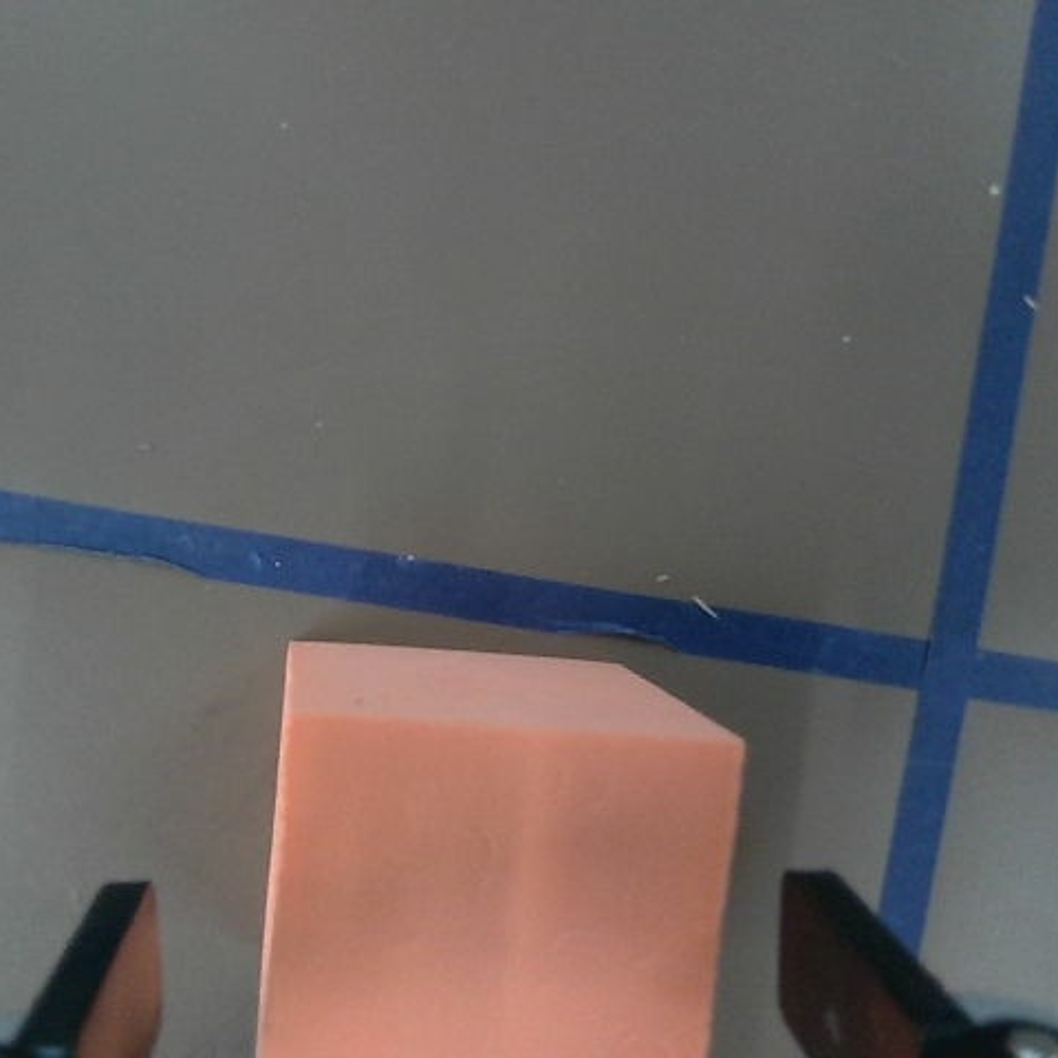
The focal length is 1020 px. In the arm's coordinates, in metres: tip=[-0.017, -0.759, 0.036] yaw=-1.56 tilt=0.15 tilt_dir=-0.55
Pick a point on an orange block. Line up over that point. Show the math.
Orange block: pixel (505, 827)
Going straight down, the gripper lands at: (462, 901)
Gap right in the image ~ 0.002 m
Gap up in the image ~ 0.019 m
Image right, in the arm's axes = (cos(yaw), sin(yaw)) = (cos(-1.56), sin(-1.56)) = (0.011, -1.000)
Image up, in the arm's axes = (-sin(yaw), cos(yaw)) = (1.000, 0.011)
Move = gap right * image right + gap up * image up = 0.002 * (0.011, -1.000) + 0.019 * (1.000, 0.011) = (0.019, -0.002) m
New position = tip + move = (-0.017, -0.759) + (0.019, -0.002) = (0.002, -0.761) m
Length of the move = sqrt(0.019**2 + (-0.002)**2) = 0.019 m
Lined up already (within 0.02 m)? 0.019 < 0.02, so yes
